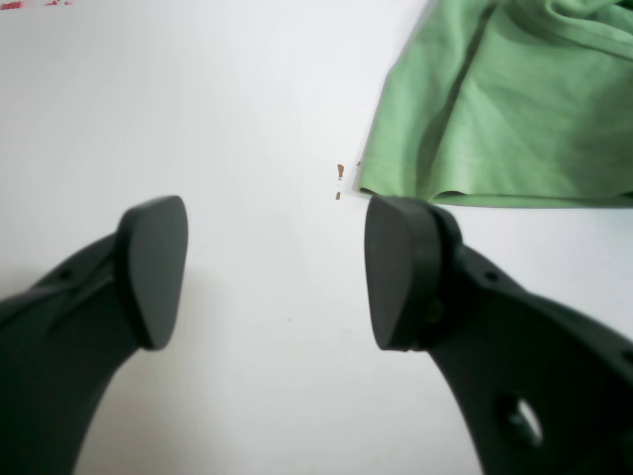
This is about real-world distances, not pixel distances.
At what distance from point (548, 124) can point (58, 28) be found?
1.200ft

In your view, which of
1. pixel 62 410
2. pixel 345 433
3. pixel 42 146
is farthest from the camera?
pixel 42 146

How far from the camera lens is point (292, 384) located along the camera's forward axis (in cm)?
17.7

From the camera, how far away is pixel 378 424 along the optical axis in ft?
0.550

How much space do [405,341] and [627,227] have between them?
174mm

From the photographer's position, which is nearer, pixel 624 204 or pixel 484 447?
pixel 484 447

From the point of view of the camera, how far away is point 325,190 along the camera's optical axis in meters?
0.212

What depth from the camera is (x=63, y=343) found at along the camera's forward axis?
0.064m

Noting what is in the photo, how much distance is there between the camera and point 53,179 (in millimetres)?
234

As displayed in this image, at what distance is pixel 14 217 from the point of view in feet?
0.735

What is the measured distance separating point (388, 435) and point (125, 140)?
9.56 inches

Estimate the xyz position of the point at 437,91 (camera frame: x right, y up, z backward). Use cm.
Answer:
(7.3, 8.9, -22.6)

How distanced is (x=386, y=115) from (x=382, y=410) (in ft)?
0.541

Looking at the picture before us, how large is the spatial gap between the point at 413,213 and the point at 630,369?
1.75 inches

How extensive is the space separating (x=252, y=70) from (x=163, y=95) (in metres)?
0.068

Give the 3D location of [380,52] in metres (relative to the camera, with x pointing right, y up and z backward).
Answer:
(0.042, 0.123, -0.243)

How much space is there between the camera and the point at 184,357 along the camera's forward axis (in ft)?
0.615

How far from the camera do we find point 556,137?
0.687 feet

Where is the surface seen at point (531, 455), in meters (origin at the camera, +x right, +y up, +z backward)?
(0.037, -0.038, -0.064)

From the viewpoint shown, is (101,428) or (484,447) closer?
(484,447)

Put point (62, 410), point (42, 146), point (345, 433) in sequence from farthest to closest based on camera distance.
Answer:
point (42, 146) > point (345, 433) > point (62, 410)

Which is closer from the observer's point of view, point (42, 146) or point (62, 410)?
point (62, 410)

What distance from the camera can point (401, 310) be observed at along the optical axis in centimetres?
8.2
